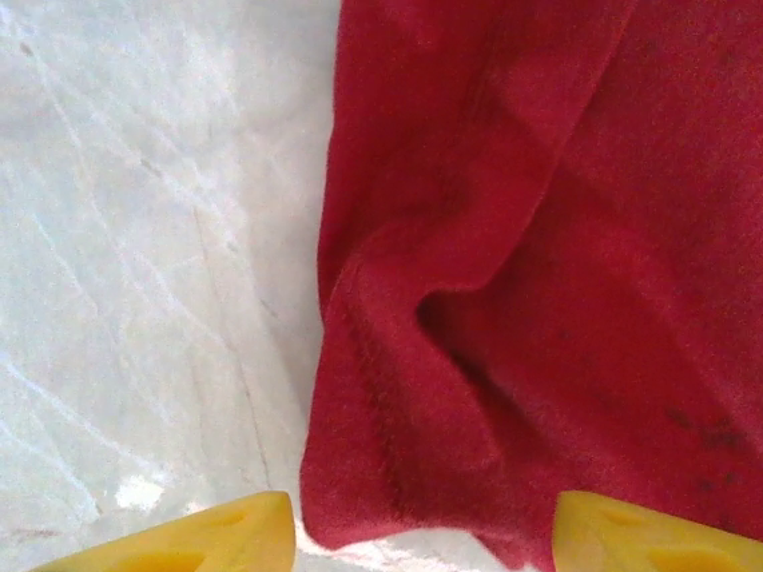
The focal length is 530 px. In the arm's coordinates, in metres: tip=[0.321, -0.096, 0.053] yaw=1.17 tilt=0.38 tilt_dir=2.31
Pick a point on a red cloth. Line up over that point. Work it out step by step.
Red cloth: at (585, 278)
Going straight down, the gripper lands at: (407, 472)
Offset right in the image ≈ 0.044 m
Offset up in the image ≈ 0.042 m
Image right, in the arm's axes = (cos(yaw), sin(yaw)) = (cos(1.17), sin(1.17)) = (0.390, 0.921)
Image up, in the arm's axes = (-sin(yaw), cos(yaw)) = (-0.921, 0.390)
Move = offset right × image right + offset up × image up = 0.044 × (0.390, 0.921) + 0.042 × (-0.921, 0.390) = (-0.022, 0.057) m
New position = tip + move = (0.321, -0.096) + (-0.022, 0.057) = (0.299, -0.039) m
Distance to move = √((-0.022)² + 0.057²) = 0.061 m
Lined up to begin with (within 0.02 m)? 0.061 ≥ 0.02, so no
